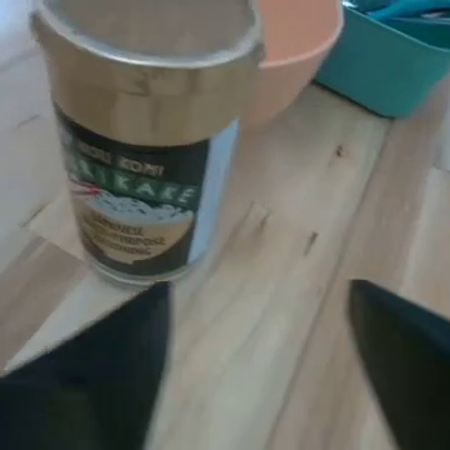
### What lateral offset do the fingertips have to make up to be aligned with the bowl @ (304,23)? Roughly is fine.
3 cm right, roughly.

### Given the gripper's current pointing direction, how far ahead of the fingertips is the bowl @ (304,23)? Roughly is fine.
I'd say 16 cm.

